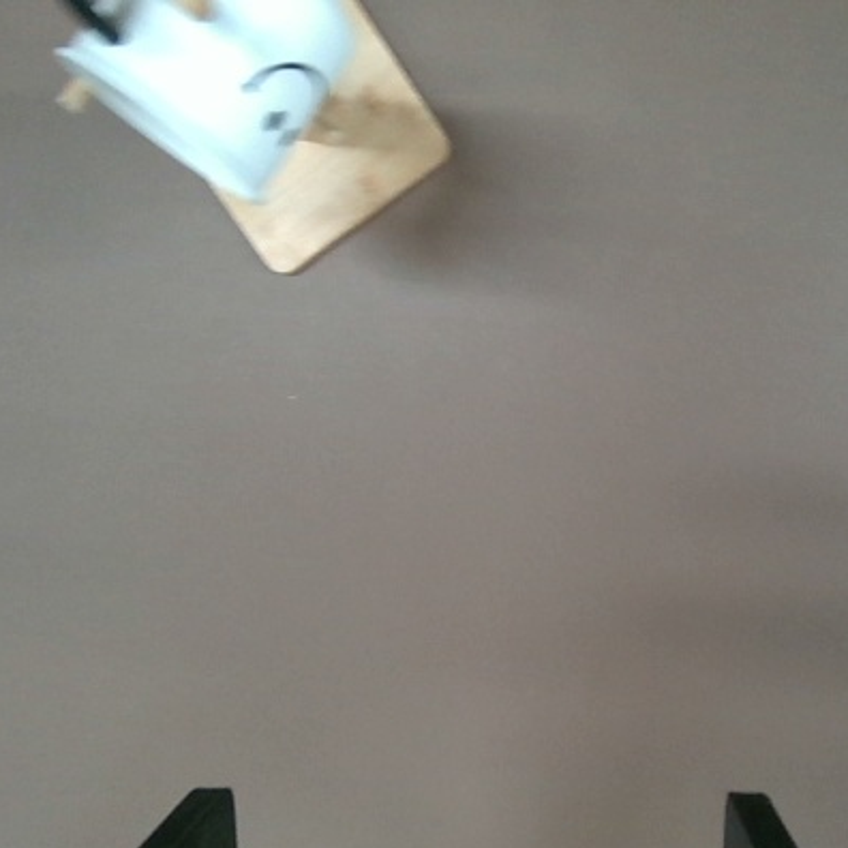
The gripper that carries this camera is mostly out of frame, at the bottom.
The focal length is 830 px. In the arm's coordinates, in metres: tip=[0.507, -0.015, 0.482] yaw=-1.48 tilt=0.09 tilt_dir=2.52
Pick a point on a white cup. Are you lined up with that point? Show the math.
White cup: at (223, 91)
Going straight down, the gripper lands at: (559, 502)
Gap right in the picture ≈ -0.123 m
Gap up in the picture ≈ 0.209 m
Picture right, in the arm's axes = (cos(yaw), sin(yaw)) = (cos(-1.48), sin(-1.48)) = (0.091, -0.996)
Picture up, in the arm's axes = (-sin(yaw), cos(yaw)) = (0.996, 0.091)
Move = gap right × picture right + gap up × picture up = -0.123 × (0.091, -0.996) + 0.209 × (0.996, 0.091) = (0.197, 0.142) m
New position = tip + move = (0.507, -0.015) + (0.197, 0.142) = (0.704, 0.127) m
Length of the move = √(0.197² + 0.142²) = 0.243 m
Lined up (within 0.02 m)? 0.243 ≥ 0.02, so no
